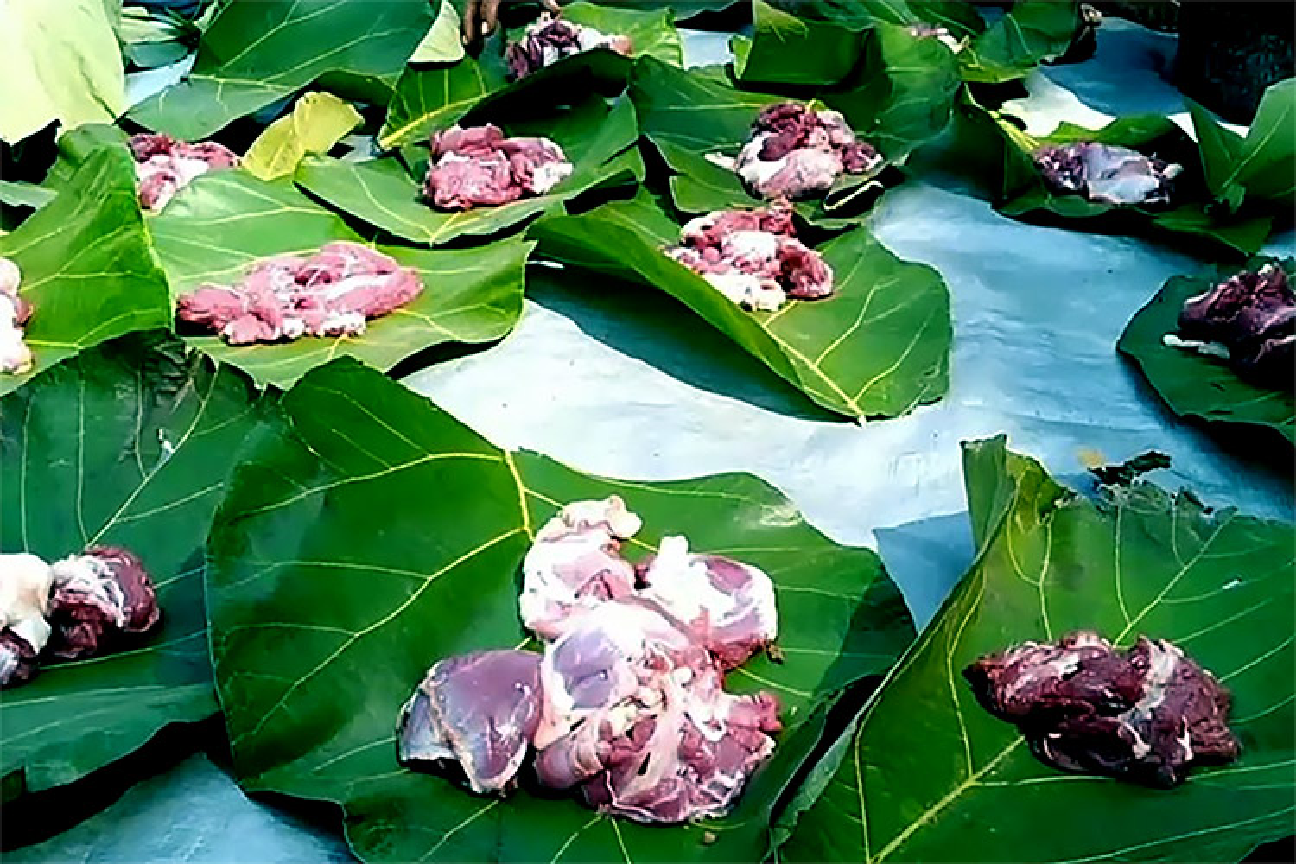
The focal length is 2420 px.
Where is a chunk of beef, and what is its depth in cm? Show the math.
Pixel: (1108, 707)
Endpoints: (963, 673), (1236, 742)
Size in the image = √((1236 − 963)² + (742 − 673)²) = 282 px
Real size ≈ 13.7 cm
Distance from the camera = focal length × real size / size in the image = 2420 × 13.7 / 282 = 117.6 cm
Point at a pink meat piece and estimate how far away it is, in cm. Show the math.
Pixel: (304, 296)
Endpoints: (178, 317), (419, 277)
Size in the image = √((419 − 178)² + (317 − 277)²) = 244 px
Real size ≈ 15.3 cm
Distance from the camera = focal length × real size / size in the image = 2420 × 15.3 / 244 = 151.7 cm
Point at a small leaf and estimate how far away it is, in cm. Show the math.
Pixel: (301, 135)
Endpoints: (246, 168), (349, 104)
Size in the image = √((349 − 246)² + (168 − 104)²) = 121 px
Real size ≈ 8.8 cm
Distance from the camera = focal length × real size / size in the image = 2420 × 8.8 / 121 = 176.0 cm
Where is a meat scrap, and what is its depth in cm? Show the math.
Pixel: (612, 676)
Endpoints: (398, 735), (775, 635)
Size in the image = √((775 − 398)² + (735 − 635)²) = 390 px
Real size ≈ 18.9 cm
Distance from the camera = focal length × real size / size in the image = 2420 × 18.9 / 390 = 117.3 cm
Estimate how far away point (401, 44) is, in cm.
187.4
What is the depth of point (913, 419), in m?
1.44
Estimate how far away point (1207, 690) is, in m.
1.19
